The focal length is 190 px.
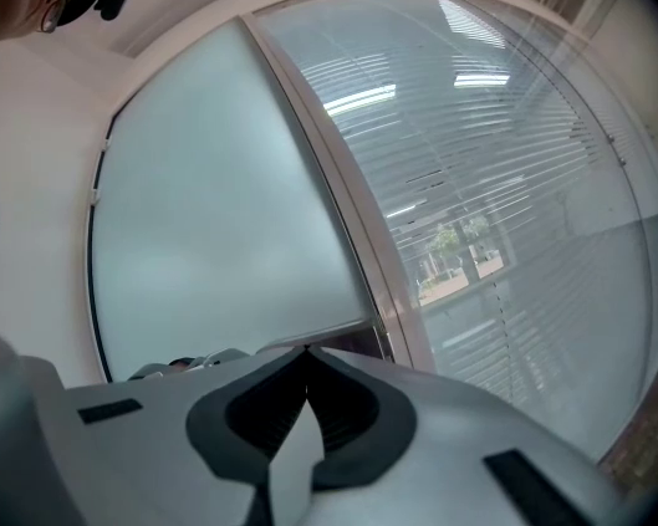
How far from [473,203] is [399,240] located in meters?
0.143

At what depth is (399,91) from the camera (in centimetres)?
28.5

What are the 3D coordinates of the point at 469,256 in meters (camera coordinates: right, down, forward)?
(0.214, -0.007, 0.254)

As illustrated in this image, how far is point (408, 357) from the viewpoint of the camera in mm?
248

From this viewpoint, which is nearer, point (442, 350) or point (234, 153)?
point (442, 350)

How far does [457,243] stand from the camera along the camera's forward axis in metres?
0.258

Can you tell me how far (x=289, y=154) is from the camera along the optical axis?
1.010ft

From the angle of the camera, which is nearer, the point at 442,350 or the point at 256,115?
the point at 442,350

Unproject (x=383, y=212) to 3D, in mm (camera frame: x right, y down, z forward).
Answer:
(83, -76, 274)

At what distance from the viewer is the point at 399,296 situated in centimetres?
25.8

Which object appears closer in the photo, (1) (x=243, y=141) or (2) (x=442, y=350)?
(2) (x=442, y=350)

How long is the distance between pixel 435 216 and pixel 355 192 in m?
0.130

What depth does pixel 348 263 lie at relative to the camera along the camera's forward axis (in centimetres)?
28.5

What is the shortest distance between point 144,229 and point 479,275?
689 millimetres

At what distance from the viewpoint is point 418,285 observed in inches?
10.17

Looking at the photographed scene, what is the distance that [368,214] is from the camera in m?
0.273

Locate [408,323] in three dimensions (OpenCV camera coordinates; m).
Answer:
(0.113, 0.086, 0.253)

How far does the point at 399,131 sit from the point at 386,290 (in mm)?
273

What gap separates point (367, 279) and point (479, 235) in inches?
7.56

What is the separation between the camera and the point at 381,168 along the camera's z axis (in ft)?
0.913

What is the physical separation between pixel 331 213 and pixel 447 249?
0.609 feet
